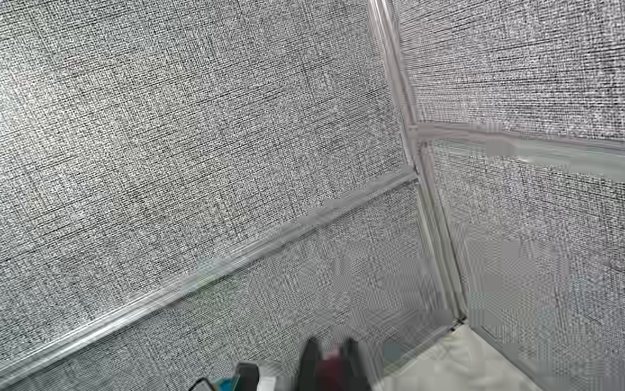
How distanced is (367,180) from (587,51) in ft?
1.58

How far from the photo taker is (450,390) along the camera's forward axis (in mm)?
756

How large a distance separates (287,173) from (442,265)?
0.46m

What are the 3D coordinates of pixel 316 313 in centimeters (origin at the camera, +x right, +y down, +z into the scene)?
(1.1, 24.7, 83.9)

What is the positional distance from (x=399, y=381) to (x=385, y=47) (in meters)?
0.69

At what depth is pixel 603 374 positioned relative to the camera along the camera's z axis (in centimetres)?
58.6

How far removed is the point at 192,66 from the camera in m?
0.65

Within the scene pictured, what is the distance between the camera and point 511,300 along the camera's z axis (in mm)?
734

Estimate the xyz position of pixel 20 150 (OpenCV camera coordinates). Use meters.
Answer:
(-0.472, -0.072, 0.607)

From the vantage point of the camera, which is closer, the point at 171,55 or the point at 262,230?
the point at 171,55

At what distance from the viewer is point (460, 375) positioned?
2.538 ft

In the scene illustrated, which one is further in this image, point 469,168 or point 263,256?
point 263,256

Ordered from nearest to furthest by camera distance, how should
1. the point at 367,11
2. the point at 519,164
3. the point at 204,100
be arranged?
the point at 519,164 → the point at 204,100 → the point at 367,11

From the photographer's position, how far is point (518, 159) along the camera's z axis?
1.830 feet

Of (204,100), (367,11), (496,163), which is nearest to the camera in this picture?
(496,163)

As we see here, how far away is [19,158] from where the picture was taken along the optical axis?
610 millimetres

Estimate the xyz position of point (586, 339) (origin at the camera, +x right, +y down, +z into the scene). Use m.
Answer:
(0.456, 0.221, 0.586)

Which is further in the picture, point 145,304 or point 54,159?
point 145,304

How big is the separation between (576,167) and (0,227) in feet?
2.88

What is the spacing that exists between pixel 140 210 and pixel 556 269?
2.411ft

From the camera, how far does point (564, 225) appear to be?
52.9 cm

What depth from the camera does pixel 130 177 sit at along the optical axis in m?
0.66

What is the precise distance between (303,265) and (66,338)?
17.20 inches
